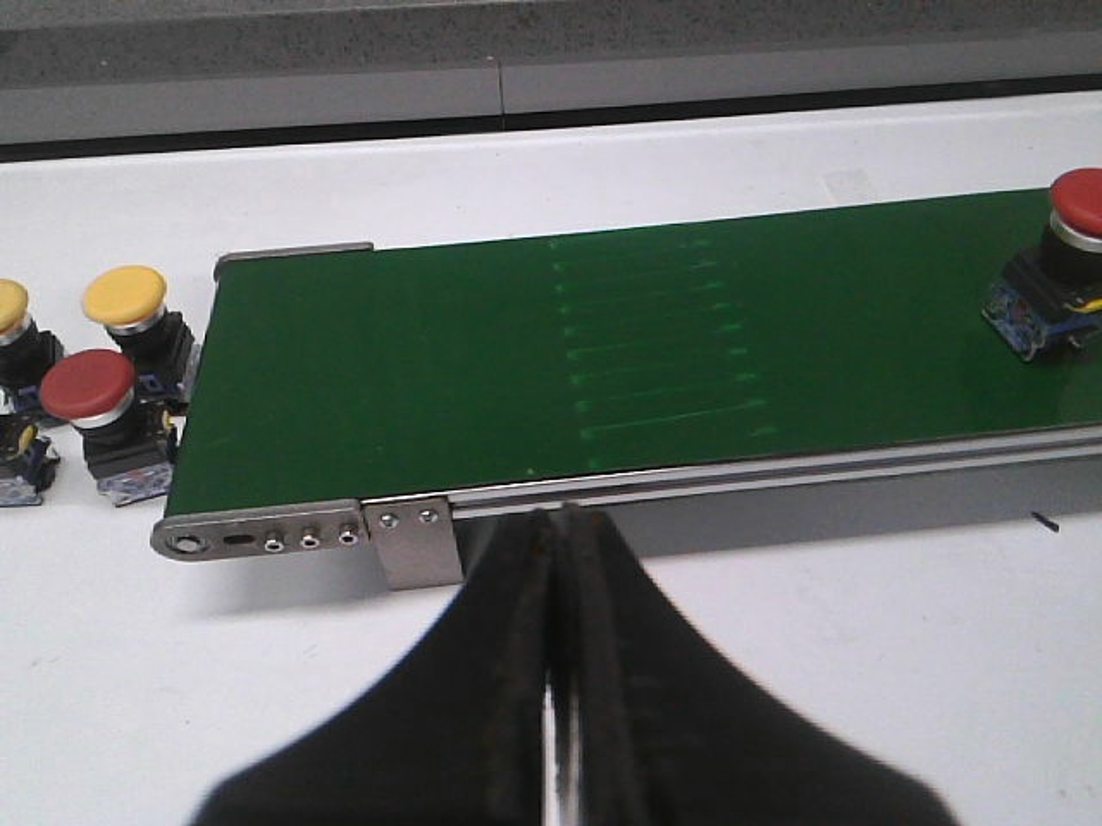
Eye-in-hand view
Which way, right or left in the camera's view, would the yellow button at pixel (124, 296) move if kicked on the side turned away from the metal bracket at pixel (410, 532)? right
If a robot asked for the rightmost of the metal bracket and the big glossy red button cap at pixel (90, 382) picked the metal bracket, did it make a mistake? no
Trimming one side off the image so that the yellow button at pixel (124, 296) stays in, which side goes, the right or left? right
